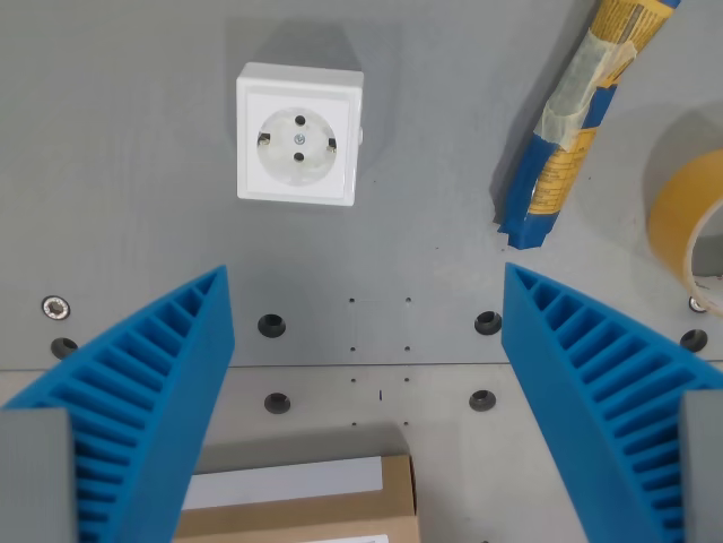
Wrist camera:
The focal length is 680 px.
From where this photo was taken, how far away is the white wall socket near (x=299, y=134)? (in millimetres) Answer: 356
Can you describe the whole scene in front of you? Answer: I'm looking down at a grey surface with a paler panel next to it, both dotted with screw holes. A white power socket, a blue and yellow wrapped packet and a roll of yellowish tape lie on the grey part, and a brown cardboard box sits on the paler part. My two blue ribbed gripper fingers reach in from the left and right.
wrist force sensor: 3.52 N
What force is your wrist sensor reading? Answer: My wrist force sensor reads 3.52 N.
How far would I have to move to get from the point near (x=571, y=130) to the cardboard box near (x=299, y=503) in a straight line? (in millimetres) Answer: 288
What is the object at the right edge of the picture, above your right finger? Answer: A roll of yellowish tape
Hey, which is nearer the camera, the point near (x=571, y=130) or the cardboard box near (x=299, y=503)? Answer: point near (x=571, y=130)
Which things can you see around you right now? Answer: I can see a white power socket, a blue and yellow wrapped packet, a roll of tape and a cardboard box.
